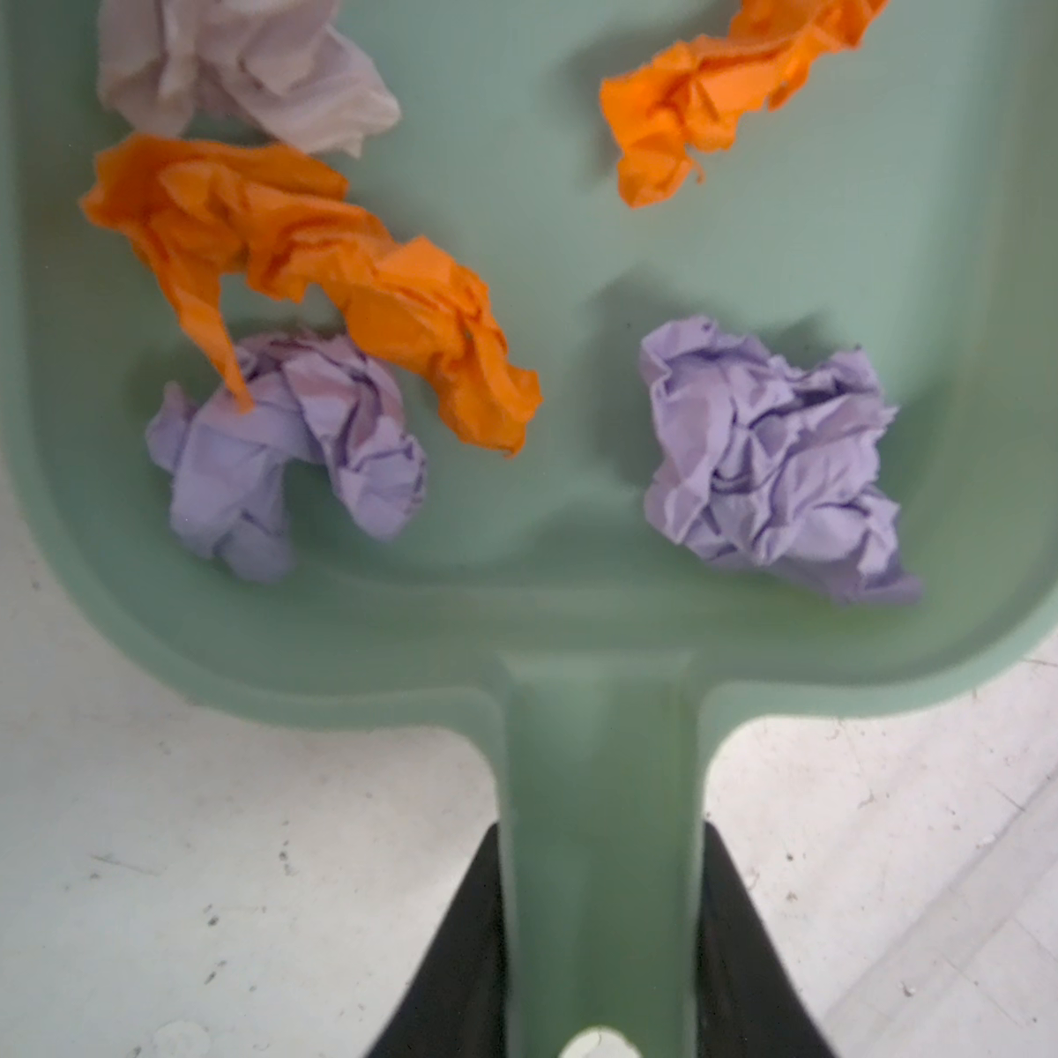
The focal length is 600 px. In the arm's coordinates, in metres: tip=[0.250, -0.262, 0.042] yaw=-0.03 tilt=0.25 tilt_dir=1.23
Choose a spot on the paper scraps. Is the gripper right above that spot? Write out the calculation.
Paper scraps: pixel (772, 459)
Spot straight below the gripper: (600, 866)
Error right in the picture: about 0.024 m
Error up in the picture: about 0.060 m
Picture right, in the arm's axes = (cos(yaw), sin(yaw)) = (cos(-0.03), sin(-0.03)) = (1.000, -0.030)
Picture up, in the arm's axes = (-sin(yaw), cos(yaw)) = (0.030, 1.000)
Move = error right * picture right + error up * picture up = 0.024 * (1.000, -0.030) + 0.060 * (0.030, 1.000) = (0.026, 0.059) m
Goal = tip + move = (0.250, -0.262) + (0.026, 0.059) = (0.276, -0.203) m
Length of the move = sqrt(0.026^2 + 0.059^2) = 0.064 m
Lined up (within 0.02 m)? 0.064 >= 0.02, so no
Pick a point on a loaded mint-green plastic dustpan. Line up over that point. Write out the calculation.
Loaded mint-green plastic dustpan: pixel (964, 320)
Spot straight below the gripper: (600, 866)
Error right in the picture: about 0.061 m
Error up in the picture: about 0.079 m
Picture right, in the arm's axes = (cos(yaw), sin(yaw)) = (cos(-0.03), sin(-0.03)) = (1.000, -0.030)
Picture up, in the arm's axes = (-sin(yaw), cos(yaw)) = (0.030, 1.000)
Move = error right * picture right + error up * picture up = 0.061 * (1.000, -0.030) + 0.079 * (0.030, 1.000) = (0.063, 0.077) m
Goal = tip + move = (0.250, -0.262) + (0.063, 0.077) = (0.313, -0.185) m
Length of the move = sqrt(0.063^2 + 0.077^2) = 0.099 m
Lined up before the move (within 0.02 m)? 0.099 >= 0.02, so no
